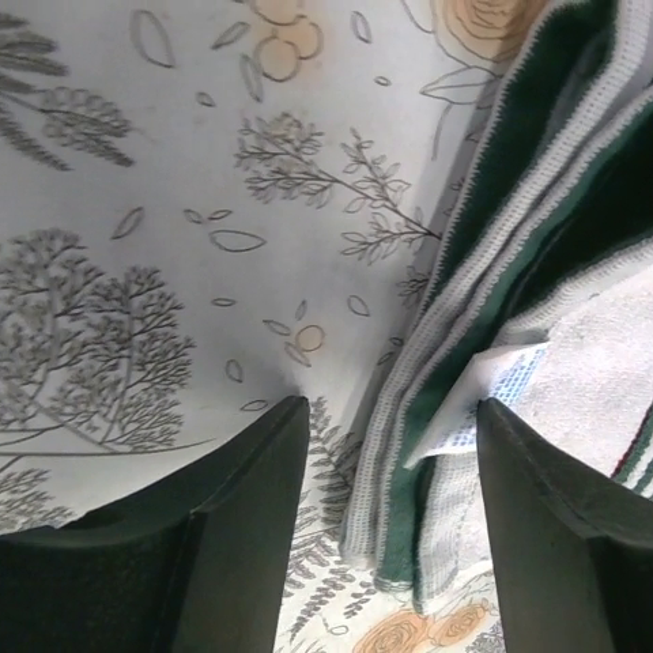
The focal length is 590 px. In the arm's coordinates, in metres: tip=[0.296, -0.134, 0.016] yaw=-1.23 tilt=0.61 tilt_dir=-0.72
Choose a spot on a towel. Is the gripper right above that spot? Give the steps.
Towel: at (633, 41)
Going straight down, the gripper lands at: (373, 389)
Gap right in the picture ≈ 0.051 m
Gap up in the picture ≈ 0.083 m
Picture right, in the arm's axes = (cos(yaw), sin(yaw)) = (cos(-1.23), sin(-1.23)) = (0.334, -0.942)
Picture up, in the arm's axes = (-sin(yaw), cos(yaw)) = (0.942, 0.334)
Move = gap right × picture right + gap up × picture up = 0.051 × (0.334, -0.942) + 0.083 × (0.942, 0.334) = (0.095, -0.020) m
Target = tip + move = (0.296, -0.134) + (0.095, -0.020) = (0.391, -0.154) m
Distance to move = √(0.095² + (-0.020)²) = 0.097 m
Lined up (within 0.02 m)? 0.097 ≥ 0.02, so no
